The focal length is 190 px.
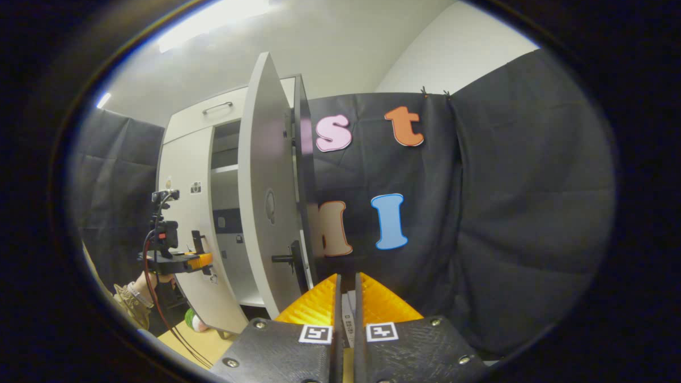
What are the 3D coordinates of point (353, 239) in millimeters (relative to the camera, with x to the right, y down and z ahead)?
(52, 224, 716)

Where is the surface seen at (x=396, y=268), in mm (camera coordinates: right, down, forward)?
(243, 378, 692)

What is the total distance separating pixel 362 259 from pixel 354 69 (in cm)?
188.5

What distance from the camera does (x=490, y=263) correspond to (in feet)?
1.480

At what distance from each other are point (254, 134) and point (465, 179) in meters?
0.717

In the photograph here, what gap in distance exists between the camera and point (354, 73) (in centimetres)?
152.0

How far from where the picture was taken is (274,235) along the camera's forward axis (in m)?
0.191

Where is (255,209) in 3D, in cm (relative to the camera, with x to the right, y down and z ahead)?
(-7.6, 1.7, 14.9)

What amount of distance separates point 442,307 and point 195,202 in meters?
1.129

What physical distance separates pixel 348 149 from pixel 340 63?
1346 mm

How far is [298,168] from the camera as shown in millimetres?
363

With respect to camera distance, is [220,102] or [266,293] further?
[220,102]

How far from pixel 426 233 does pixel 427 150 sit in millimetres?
388

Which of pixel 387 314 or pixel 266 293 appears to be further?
pixel 266 293

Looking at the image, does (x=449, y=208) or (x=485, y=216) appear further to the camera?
(x=449, y=208)

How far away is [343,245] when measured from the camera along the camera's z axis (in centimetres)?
71.2

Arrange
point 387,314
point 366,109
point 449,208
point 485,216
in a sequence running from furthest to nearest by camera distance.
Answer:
point 366,109, point 449,208, point 485,216, point 387,314

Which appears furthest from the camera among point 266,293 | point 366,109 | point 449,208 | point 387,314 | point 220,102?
point 366,109

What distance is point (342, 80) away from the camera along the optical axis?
1.614 metres

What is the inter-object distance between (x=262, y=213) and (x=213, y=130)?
373 millimetres

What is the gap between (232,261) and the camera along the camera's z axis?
65.4 centimetres

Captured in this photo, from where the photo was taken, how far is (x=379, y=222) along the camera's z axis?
711mm

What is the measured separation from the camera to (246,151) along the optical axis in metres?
0.147
